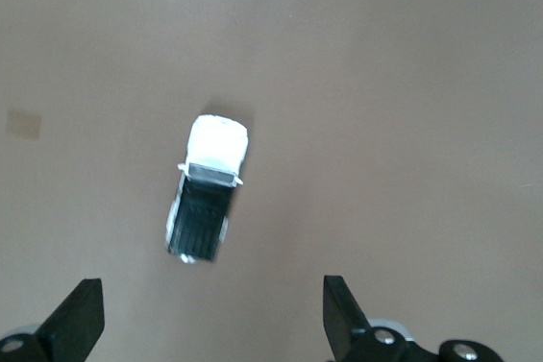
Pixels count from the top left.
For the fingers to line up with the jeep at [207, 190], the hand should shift 1.7cm left.
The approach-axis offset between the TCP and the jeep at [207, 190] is 16.5cm.
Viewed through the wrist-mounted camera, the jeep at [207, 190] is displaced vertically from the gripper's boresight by 0.8cm up.
